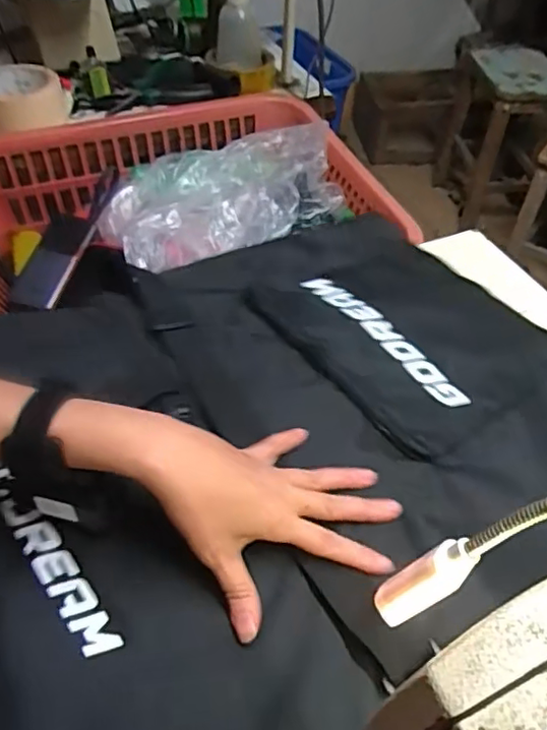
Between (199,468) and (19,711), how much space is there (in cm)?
17.1

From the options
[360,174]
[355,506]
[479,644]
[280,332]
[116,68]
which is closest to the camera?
[479,644]

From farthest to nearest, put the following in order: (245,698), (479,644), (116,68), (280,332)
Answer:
(116,68), (280,332), (245,698), (479,644)

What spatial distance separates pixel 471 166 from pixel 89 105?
141.6 centimetres

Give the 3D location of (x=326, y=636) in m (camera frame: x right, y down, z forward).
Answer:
(0.031, 0.159, 0.349)

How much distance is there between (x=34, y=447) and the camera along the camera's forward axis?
13.65 inches

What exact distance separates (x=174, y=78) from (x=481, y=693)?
0.881m

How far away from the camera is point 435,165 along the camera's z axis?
80.29 inches

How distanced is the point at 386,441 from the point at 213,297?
0.215 meters

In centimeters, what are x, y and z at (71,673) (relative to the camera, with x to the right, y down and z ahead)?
(-11.6, 17.8, 34.8)

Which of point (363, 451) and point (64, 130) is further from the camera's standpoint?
point (64, 130)

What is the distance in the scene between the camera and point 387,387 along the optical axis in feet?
1.589

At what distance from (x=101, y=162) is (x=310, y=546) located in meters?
0.618

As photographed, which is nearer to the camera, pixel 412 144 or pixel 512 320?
pixel 512 320

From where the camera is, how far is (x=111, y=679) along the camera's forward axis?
0.345m

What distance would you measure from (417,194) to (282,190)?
140.0cm

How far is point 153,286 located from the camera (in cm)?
58.9

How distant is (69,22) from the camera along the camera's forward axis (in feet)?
2.686

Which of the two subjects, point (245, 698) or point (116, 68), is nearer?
point (245, 698)

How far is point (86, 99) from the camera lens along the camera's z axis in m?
0.828

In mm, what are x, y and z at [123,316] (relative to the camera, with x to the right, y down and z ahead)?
(-132, -42, 548)

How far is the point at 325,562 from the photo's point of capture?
377mm

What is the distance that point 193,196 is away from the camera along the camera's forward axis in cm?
74.2
